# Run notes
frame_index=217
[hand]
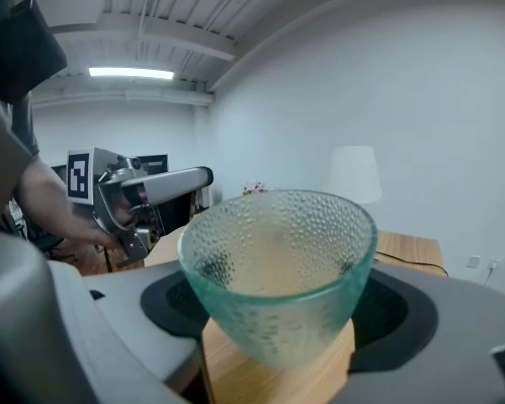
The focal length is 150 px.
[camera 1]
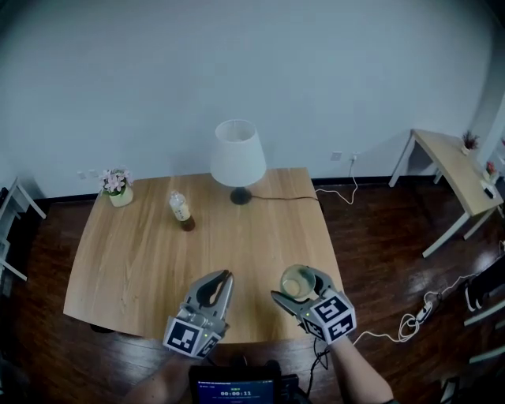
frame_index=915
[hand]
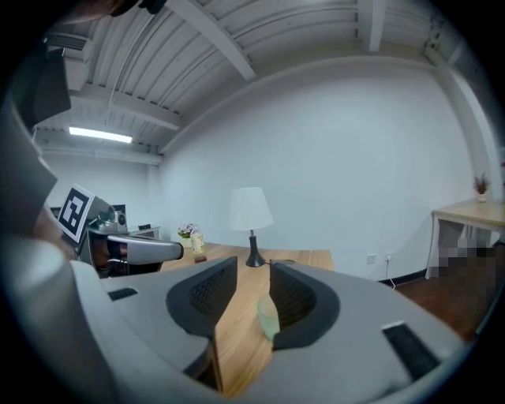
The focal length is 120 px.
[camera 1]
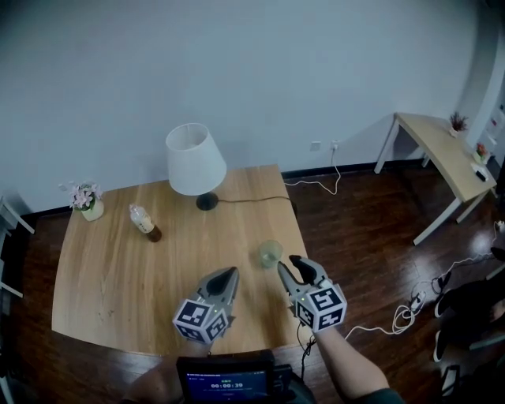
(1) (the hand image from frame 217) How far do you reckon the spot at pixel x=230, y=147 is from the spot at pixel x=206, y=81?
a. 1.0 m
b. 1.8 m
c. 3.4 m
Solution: b. 1.8 m
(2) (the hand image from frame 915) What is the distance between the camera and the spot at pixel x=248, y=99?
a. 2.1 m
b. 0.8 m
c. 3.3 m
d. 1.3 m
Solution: d. 1.3 m
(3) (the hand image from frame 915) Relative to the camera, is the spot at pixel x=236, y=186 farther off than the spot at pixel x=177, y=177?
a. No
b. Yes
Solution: a. No
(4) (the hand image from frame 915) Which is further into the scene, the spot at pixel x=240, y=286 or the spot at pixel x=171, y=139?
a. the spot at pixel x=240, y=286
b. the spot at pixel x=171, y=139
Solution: b. the spot at pixel x=171, y=139
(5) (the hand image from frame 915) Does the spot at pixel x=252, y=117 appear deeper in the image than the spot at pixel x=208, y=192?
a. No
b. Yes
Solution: a. No
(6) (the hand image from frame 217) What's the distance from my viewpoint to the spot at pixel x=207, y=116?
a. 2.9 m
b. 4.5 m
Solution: a. 2.9 m
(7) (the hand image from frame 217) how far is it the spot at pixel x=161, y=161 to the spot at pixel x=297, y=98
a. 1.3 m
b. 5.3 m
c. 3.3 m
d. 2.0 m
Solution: c. 3.3 m
